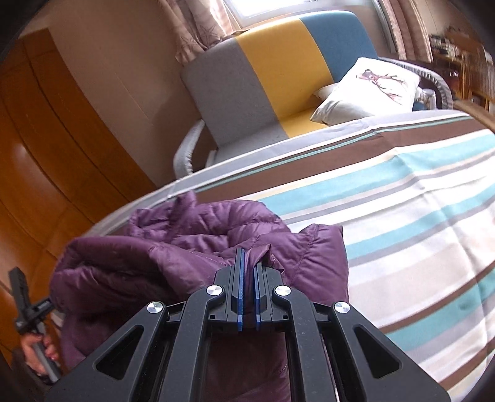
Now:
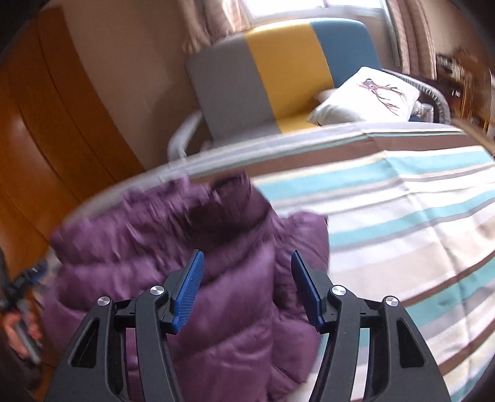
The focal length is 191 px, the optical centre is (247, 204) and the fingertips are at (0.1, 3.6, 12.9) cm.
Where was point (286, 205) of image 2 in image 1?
[300, 217]
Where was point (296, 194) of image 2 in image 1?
[310, 204]
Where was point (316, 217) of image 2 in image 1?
[330, 230]
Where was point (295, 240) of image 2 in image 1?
[311, 260]
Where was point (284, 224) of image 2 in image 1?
[298, 241]
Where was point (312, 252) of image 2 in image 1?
[330, 272]
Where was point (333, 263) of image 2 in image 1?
[351, 277]
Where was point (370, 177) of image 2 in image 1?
[383, 178]
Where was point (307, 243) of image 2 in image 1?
[324, 262]
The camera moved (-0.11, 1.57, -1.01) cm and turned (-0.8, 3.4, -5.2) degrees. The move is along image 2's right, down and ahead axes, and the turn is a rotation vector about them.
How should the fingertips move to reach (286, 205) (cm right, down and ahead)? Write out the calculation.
In image 1: (300, 217)
Lens distortion: small
Corrected for the turn = (300, 217) rotated by (0.8, -3.4, 5.2) degrees = (287, 218)
Shift in y = 218 − 205 = 13 px
Pixels from centre = 218 − 204 = 14 px
Depth = (focal length × move down − pixels from centre × move ahead) ÷ shift = (191 × 1.57 − 14 × (-1.01)) ÷ 13 = (299.87 − (-14.14)) ÷ 13 = 314.01 ÷ 13 = 24.2 cm
Right of the camera = (x − centre x) × depth ÷ focal length = (286 − 247) × 24.2 ÷ 191 = 4.9 cm
Down from the camera = (y − centre y) × depth ÷ focal length = (205 − 204) × 24.2 ÷ 191 = 0.1 cm
From the fingertips = (right, down, depth) − fingertips = (4.9, 0.1, 24.2) − (0.1, 3.6, 12.9) = (4.8, -3.5, 11.3) cm
Between the fingers? no
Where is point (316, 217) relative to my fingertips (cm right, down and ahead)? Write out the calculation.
In image 1: (330, 230)
Lens distortion: too large to triangulate
Depth by eye ≈ 16.1 cm
Right of the camera ≈ 6.1 cm
Down from the camera ≈ 1.1 cm
From the fingertips = (right, down, depth) − fingertips = (6.1, 1.1, 16.1) − (0.1, 3.6, 12.9) = (6.0, -2.5, 3.2) cm
Between the fingers? no
